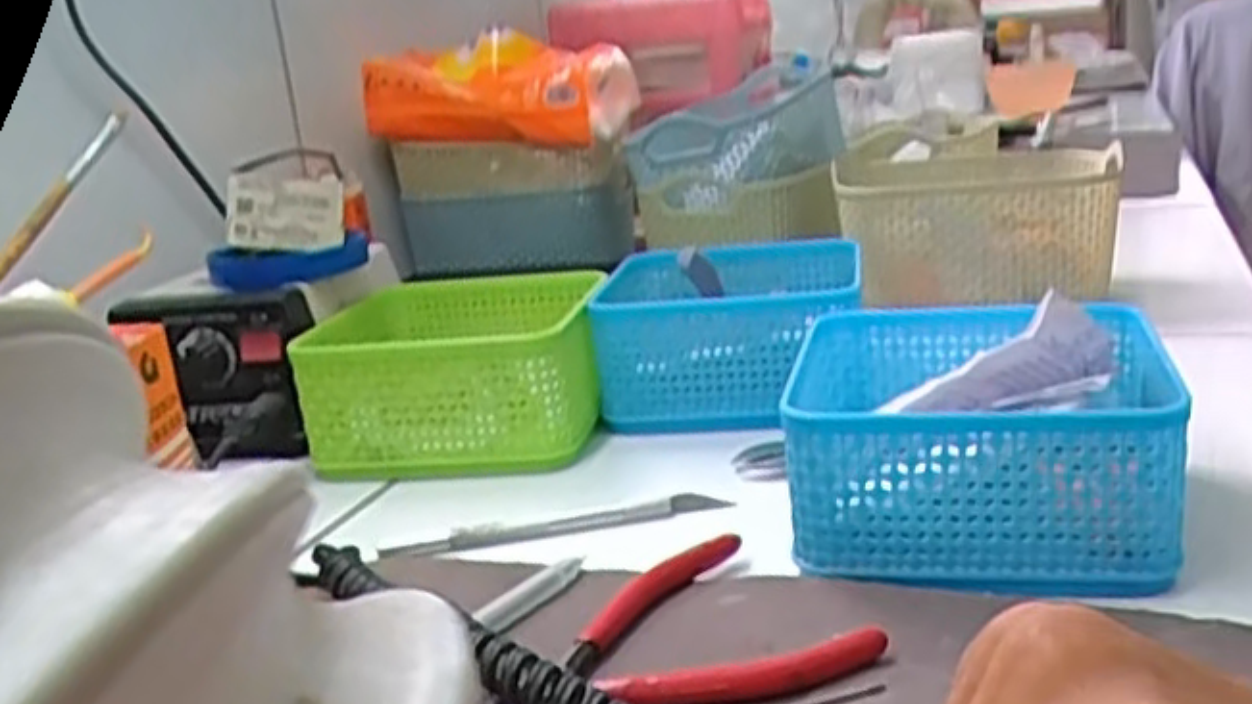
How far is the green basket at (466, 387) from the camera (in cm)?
58.8
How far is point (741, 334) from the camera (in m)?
0.579
